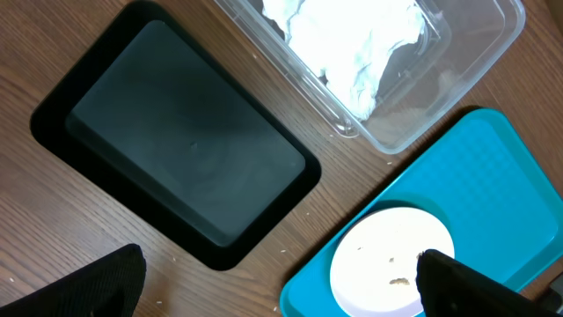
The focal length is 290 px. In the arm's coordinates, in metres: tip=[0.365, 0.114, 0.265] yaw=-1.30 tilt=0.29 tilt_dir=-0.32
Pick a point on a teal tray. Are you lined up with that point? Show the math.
Teal tray: at (476, 180)
Where the gripper would land: (246, 141)
Gap right in the picture ≈ 0.333 m
Gap up in the picture ≈ -0.061 m
Picture right, in the arm's axes = (cos(yaw), sin(yaw)) = (cos(-1.30), sin(-1.30)) = (0.267, -0.964)
Picture up, in the arm's axes = (-sin(yaw), cos(yaw)) = (0.964, 0.267)
Move = gap right * picture right + gap up * picture up = 0.333 * (0.267, -0.964) + (-0.061) * (0.964, 0.267) = (0.030, -0.337) m
New position = tip + move = (0.365, 0.114) + (0.030, -0.337) = (0.395, -0.223) m
Length of the move = sqrt(0.030^2 + (-0.337)^2) = 0.338 m
Lined up (within 0.02 m)? 0.338 >= 0.02, so no
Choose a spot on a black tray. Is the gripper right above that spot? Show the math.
Black tray: at (147, 118)
Where the gripper would land: (246, 141)
Gap right in the picture ≈ -0.115 m
Gap up in the picture ≈ 0.029 m
Picture right, in the arm's axes = (cos(yaw), sin(yaw)) = (cos(-1.30), sin(-1.30)) = (0.267, -0.964)
Picture up, in the arm's axes = (-sin(yaw), cos(yaw)) = (0.964, 0.267)
Move = gap right * picture right + gap up * picture up = -0.115 * (0.267, -0.964) + 0.029 * (0.964, 0.267) = (-0.003, 0.119) m
New position = tip + move = (0.365, 0.114) + (-0.003, 0.119) = (0.362, 0.233) m
Length of the move = sqrt((-0.003)^2 + 0.119^2) = 0.119 m
Lined up (within 0.02 m)? 0.119 >= 0.02, so no
